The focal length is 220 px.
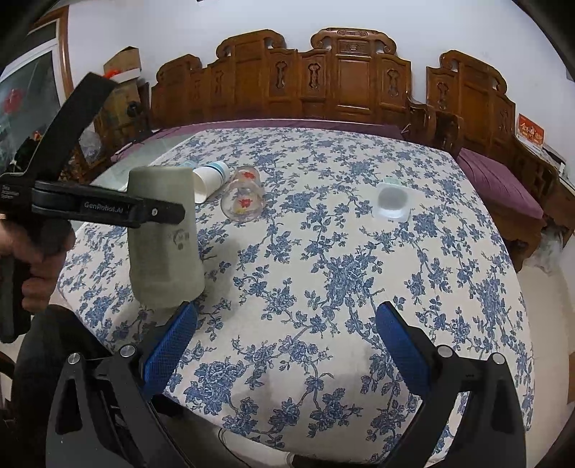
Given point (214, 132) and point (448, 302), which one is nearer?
point (448, 302)

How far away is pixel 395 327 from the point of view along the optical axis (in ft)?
0.301

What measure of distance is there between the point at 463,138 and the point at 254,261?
85.4 centimetres

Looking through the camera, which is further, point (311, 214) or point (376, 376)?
point (311, 214)

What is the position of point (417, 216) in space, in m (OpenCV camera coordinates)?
(0.231, -0.046, 0.339)

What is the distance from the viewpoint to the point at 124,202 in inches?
4.28

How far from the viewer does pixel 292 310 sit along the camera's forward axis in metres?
0.241

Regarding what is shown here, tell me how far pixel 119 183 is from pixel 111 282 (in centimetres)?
48.2

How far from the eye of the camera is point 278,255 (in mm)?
300

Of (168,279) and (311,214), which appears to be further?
(311,214)

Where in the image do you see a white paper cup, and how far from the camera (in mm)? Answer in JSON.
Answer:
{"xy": [210, 178], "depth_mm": 388}

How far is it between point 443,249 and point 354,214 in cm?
16.1

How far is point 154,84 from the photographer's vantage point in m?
1.435

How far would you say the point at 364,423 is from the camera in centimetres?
14.4

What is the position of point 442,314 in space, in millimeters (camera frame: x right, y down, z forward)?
(192, 87, 211)

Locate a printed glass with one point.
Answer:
(244, 198)

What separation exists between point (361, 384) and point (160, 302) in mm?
216

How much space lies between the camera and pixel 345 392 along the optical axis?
0.559 feet

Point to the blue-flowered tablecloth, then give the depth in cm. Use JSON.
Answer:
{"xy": [341, 259], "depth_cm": 28.6}

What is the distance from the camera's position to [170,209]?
165 mm

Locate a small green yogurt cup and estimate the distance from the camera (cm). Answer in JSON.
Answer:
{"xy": [391, 200], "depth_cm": 31.6}
